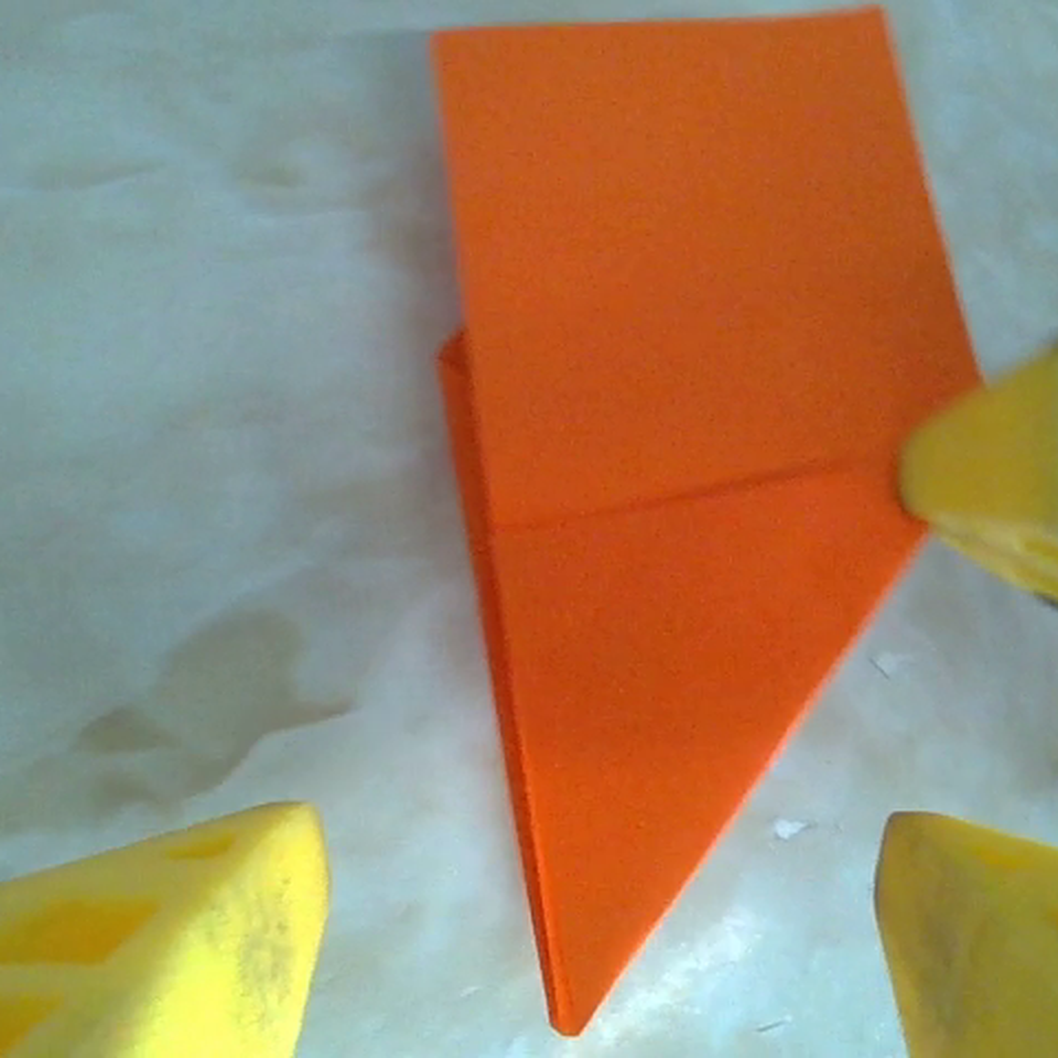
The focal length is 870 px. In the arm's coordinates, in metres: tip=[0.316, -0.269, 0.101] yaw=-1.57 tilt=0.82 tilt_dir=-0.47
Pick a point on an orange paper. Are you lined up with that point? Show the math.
Orange paper: at (702, 353)
Going straight down, the gripper lands at: (408, 811)
Gap right in the image ≈ 0.038 m
Gap up in the image ≈ 0.084 m
Image right, in the arm's axes = (cos(yaw), sin(yaw)) = (cos(-1.57), sin(-1.57)) = (0.001, -1.000)
Image up, in the arm's axes = (-sin(yaw), cos(yaw)) = (1.000, 0.001)
Move = gap right * image right + gap up * image up = 0.038 * (0.001, -1.000) + 0.084 * (1.000, 0.001) = (0.084, -0.038) m
Target = tip + move = (0.316, -0.269) + (0.084, -0.038) = (0.400, -0.307) m
Length of the move = sqrt(0.084^2 + (-0.038)^2) = 0.092 m
Lined up (within 0.02 m)? 0.092 >= 0.02, so no
